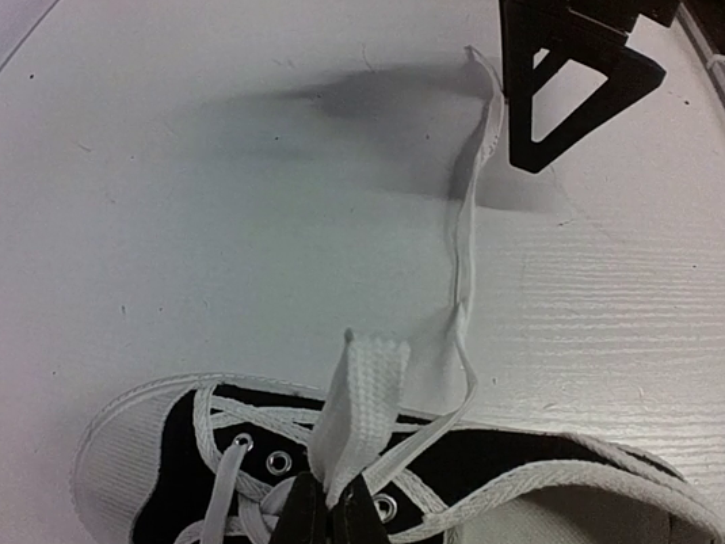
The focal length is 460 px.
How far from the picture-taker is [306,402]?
15.7cm

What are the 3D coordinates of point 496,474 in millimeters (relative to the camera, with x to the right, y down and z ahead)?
(37, 55, 115)

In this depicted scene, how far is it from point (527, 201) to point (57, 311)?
0.900ft

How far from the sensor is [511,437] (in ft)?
0.428

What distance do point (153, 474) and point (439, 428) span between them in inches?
4.21

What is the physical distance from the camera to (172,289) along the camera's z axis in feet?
0.755

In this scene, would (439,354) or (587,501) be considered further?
(439,354)

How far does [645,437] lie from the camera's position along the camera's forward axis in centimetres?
17.2

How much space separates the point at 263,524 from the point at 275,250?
5.59 inches

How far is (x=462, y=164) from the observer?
24.6 centimetres

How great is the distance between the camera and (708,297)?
0.195 meters

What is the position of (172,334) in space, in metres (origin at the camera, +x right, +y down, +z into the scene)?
(-0.095, 0.032, 0.218)

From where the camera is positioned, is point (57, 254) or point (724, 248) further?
point (57, 254)

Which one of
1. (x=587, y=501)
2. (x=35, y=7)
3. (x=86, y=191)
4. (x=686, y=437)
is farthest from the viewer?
(x=35, y=7)

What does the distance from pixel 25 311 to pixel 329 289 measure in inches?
7.70

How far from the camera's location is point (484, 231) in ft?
0.742

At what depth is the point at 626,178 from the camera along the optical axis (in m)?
0.231

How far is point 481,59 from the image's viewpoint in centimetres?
28.5

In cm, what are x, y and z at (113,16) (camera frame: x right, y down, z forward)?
(-26.2, -27.0, 38.7)

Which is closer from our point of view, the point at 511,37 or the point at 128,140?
the point at 511,37

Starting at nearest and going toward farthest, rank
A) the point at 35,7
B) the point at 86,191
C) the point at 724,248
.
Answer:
the point at 724,248
the point at 86,191
the point at 35,7

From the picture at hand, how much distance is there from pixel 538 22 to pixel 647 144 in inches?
5.86

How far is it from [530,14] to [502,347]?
13.9 centimetres
